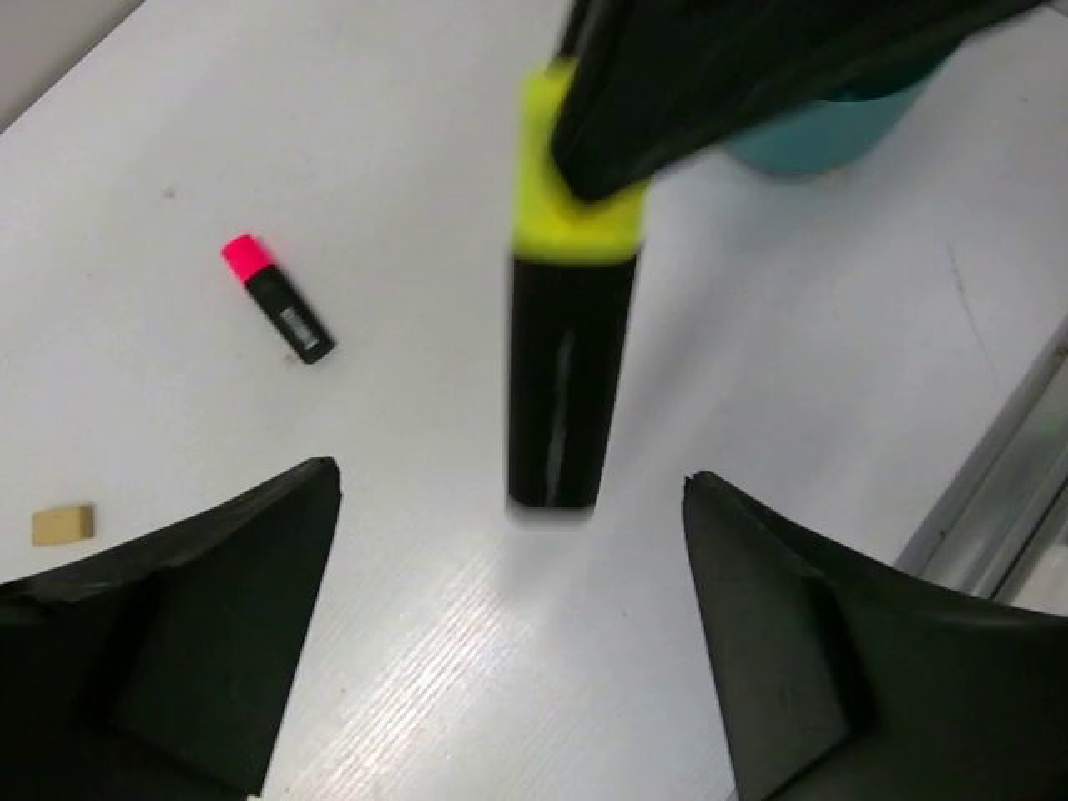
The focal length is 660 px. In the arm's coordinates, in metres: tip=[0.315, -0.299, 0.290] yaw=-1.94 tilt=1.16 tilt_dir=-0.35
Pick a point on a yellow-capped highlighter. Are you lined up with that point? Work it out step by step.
Yellow-capped highlighter: pixel (566, 367)
Where the gripper would land if lowered straight down: (516, 497)
Gap right in the picture ≈ 0.014 m
Gap up in the picture ≈ 0.026 m
Picture right, in the arm's axes = (cos(yaw), sin(yaw)) = (cos(-1.94), sin(-1.94)) = (-0.361, -0.933)
Picture up, in the arm's axes = (-sin(yaw), cos(yaw)) = (0.933, -0.361)
Move = gap right · picture right + gap up · picture up = 0.014 · (-0.361, -0.933) + 0.026 · (0.933, -0.361) = (0.019, -0.022) m
New position = tip + move = (0.315, -0.299) + (0.019, -0.022) = (0.334, -0.321) m
Length of the move = √(0.019² + (-0.022)²) = 0.029 m
Lined up (within 0.02 m)? 0.029 ≥ 0.02, so no
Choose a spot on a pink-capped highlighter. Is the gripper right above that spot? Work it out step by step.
Pink-capped highlighter: pixel (279, 301)
Where the gripper would land if lowered straight down: (516, 497)
Gap right in the picture ≈ -0.179 m
Gap up in the picture ≈ 0.162 m
Picture right, in the arm's axes = (cos(yaw), sin(yaw)) = (cos(-1.94), sin(-1.94)) = (-0.361, -0.933)
Picture up, in the arm's axes = (-sin(yaw), cos(yaw)) = (0.933, -0.361)
Move = gap right · picture right + gap up · picture up = -0.179 · (-0.361, -0.933) + 0.162 · (0.933, -0.361) = (0.216, 0.109) m
New position = tip + move = (0.315, -0.299) + (0.216, 0.109) = (0.531, -0.190) m
Length of the move = √(0.216² + 0.109²) = 0.242 m
Lined up (within 0.02 m)? 0.242 ≥ 0.02, so no
